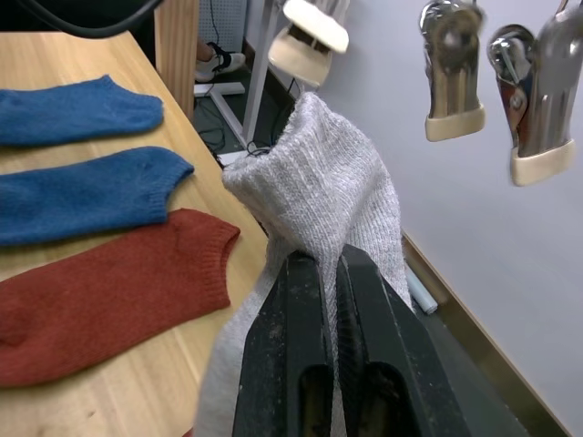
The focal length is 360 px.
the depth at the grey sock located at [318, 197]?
about 8.7 cm
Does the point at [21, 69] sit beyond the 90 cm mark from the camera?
no
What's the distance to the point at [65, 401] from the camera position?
about 21.8 cm
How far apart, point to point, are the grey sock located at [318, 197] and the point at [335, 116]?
about 3.6 cm
